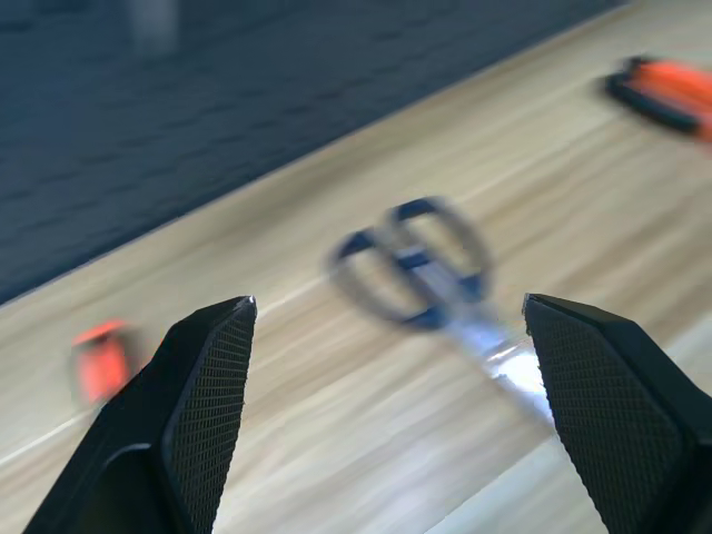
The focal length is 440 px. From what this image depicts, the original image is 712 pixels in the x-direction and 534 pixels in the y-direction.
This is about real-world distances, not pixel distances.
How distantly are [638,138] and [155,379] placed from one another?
1.148 feet

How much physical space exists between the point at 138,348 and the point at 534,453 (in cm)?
21.6

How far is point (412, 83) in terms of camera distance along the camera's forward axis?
0.332 m

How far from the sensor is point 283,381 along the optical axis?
23.3 cm

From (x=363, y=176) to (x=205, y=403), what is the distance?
0.814ft

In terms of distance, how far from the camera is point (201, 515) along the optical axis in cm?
6.9

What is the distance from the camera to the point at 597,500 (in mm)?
75

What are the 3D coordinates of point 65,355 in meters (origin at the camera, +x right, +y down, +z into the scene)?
(-0.166, 0.049, 0.248)

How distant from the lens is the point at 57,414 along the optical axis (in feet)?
0.755

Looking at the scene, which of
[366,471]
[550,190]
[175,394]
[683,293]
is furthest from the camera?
[550,190]

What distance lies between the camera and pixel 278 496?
0.667ft

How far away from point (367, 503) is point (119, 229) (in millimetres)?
224

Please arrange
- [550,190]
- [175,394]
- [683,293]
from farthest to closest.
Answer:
[550,190] > [683,293] > [175,394]

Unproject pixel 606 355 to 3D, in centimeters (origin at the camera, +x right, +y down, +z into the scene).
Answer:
(4.2, 1.4, 7.3)

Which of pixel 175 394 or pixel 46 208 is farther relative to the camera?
pixel 46 208

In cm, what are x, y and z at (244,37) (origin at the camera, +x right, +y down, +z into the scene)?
(-6.1, -12.6, 23.6)

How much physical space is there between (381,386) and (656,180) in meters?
0.228

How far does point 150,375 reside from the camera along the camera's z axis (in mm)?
68

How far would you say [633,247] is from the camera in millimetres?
259

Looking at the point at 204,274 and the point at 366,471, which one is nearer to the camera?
the point at 366,471

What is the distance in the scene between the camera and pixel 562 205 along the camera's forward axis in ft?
0.914

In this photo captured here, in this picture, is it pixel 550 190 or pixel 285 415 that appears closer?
pixel 285 415

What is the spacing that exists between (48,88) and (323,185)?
15.8 centimetres
